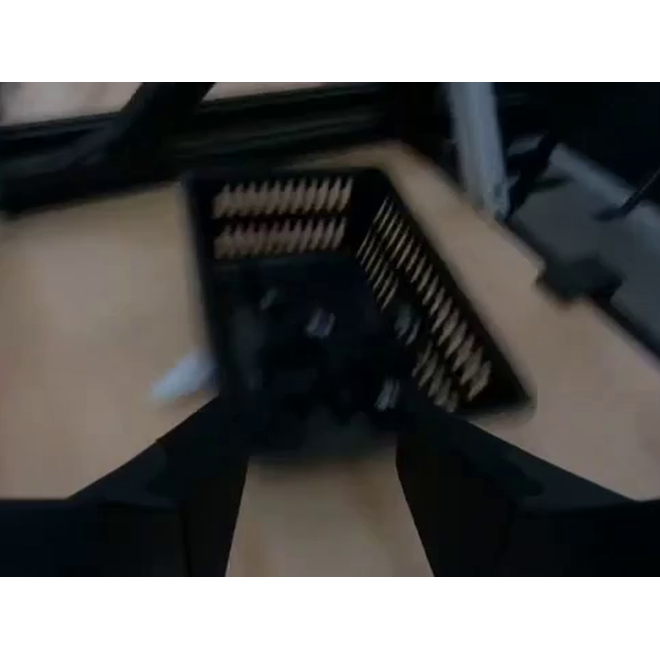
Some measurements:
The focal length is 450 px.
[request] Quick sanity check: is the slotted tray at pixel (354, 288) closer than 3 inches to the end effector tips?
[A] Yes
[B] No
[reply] [B]
